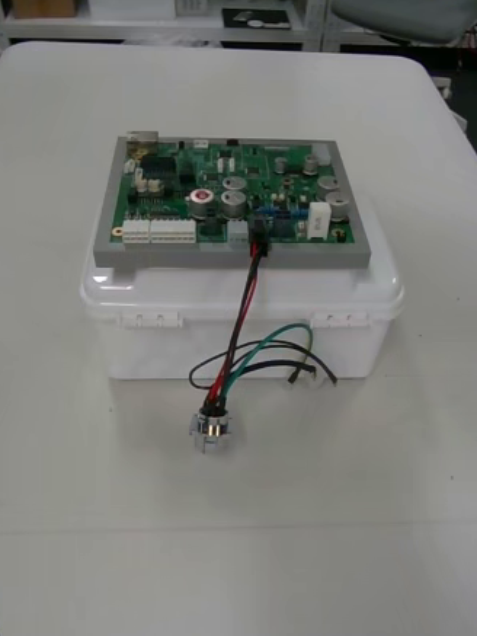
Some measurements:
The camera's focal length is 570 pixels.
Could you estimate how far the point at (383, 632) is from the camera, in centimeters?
Depth: 35.8 centimeters.
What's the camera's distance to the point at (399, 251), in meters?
Looks like 0.654 meters.
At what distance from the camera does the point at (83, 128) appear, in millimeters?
Around 830 millimeters.
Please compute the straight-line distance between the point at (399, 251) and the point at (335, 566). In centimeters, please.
They're about 38.5 centimeters apart.
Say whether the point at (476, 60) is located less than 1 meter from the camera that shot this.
no
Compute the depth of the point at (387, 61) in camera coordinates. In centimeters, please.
The camera is 106.6 centimeters from the point at (387, 61).
